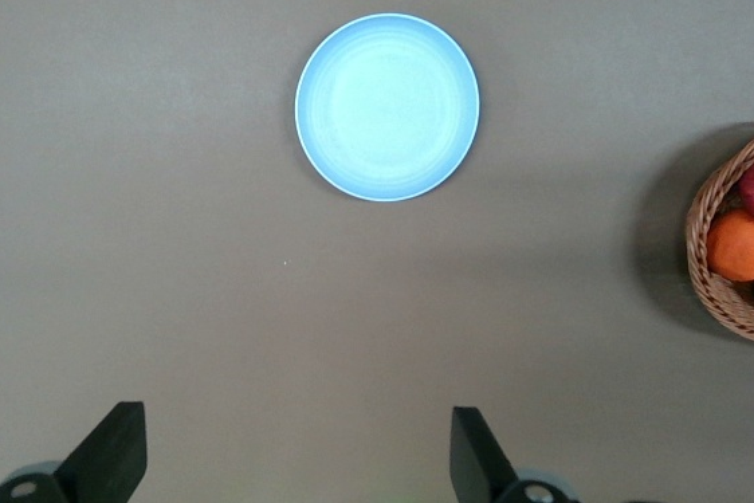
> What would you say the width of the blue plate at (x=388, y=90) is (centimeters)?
~20 centimetres.
